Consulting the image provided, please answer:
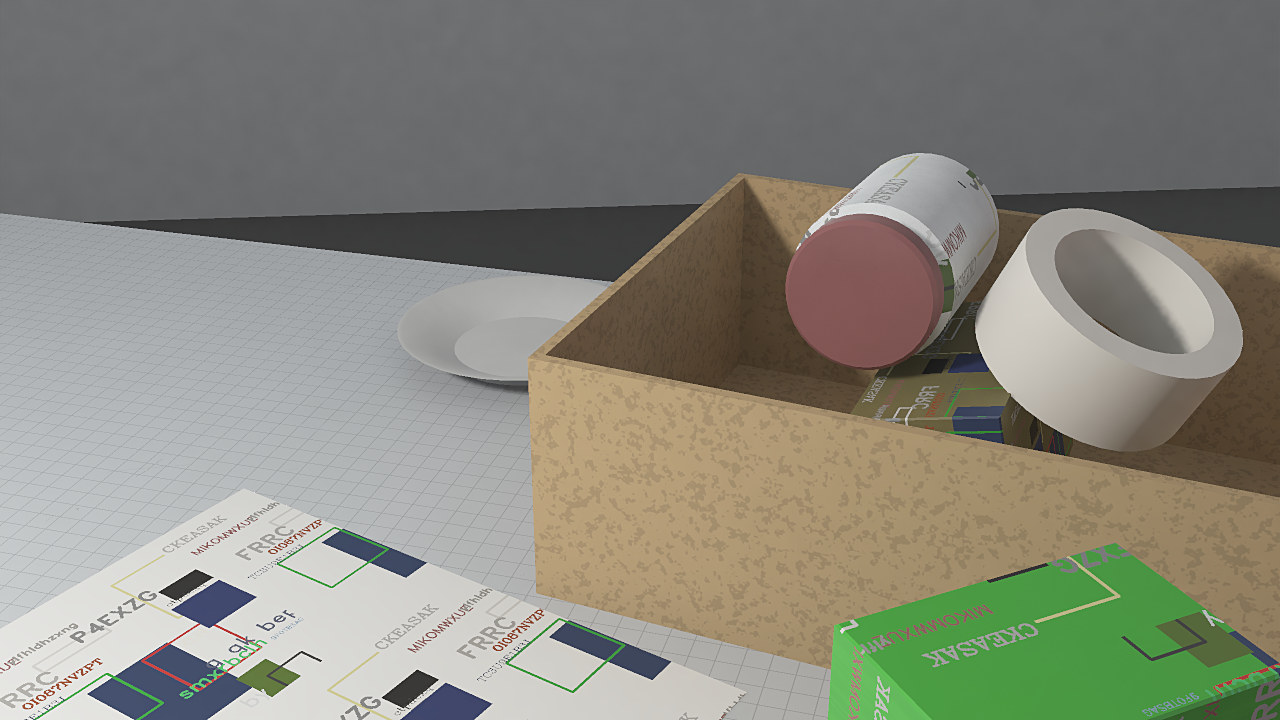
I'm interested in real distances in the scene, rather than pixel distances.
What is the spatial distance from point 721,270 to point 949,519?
283 mm

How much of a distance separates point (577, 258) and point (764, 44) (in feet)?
1.986

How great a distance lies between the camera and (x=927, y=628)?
1.286ft

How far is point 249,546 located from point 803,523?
27.8 centimetres

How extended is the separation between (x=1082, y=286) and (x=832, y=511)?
0.616 ft

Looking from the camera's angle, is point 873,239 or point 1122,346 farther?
point 873,239

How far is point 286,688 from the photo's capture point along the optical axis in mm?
621

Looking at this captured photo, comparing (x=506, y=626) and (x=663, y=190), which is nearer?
(x=506, y=626)

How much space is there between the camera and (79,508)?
0.749 meters

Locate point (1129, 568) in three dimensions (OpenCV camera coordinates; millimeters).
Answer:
(137, 58, 417)

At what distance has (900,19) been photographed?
3.076 metres

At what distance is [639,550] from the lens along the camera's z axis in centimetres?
64.8

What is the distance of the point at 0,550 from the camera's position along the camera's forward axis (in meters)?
0.715

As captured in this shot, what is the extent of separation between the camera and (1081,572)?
415mm

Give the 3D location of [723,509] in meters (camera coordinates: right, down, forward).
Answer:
(0.035, 0.062, 0.621)

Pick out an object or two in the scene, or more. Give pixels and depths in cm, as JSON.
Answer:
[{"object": "jar", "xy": [892, 261], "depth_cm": 65.6}]

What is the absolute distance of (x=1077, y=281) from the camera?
2.280 ft

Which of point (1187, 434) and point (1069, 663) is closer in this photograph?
point (1069, 663)
